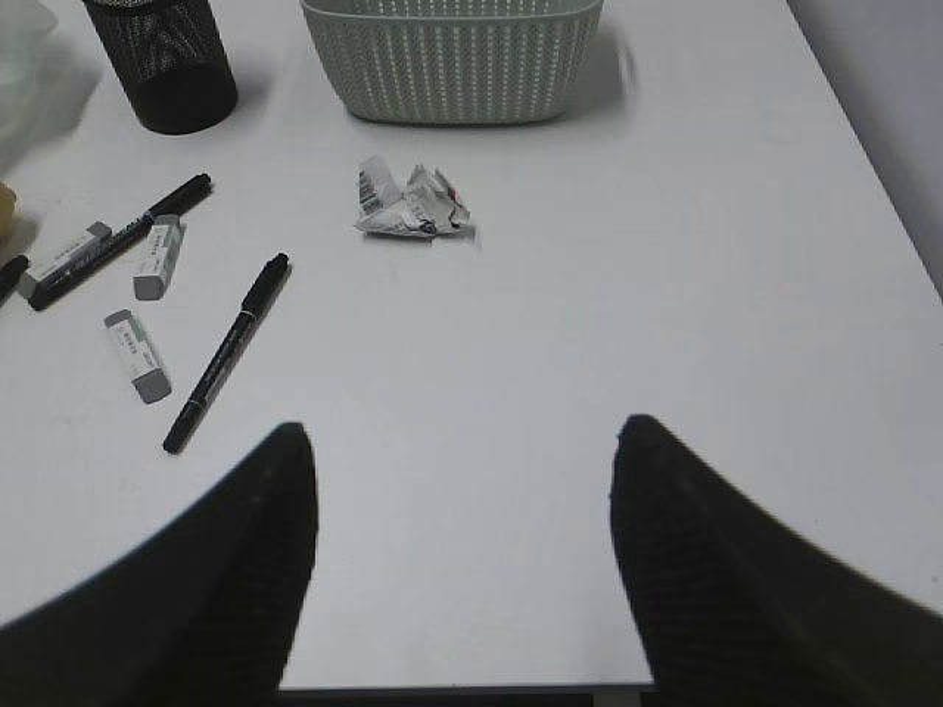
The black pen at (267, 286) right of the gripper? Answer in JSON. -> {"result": false}
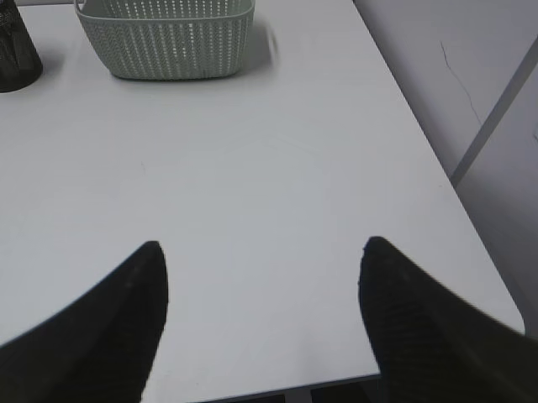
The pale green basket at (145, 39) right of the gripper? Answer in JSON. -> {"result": false}
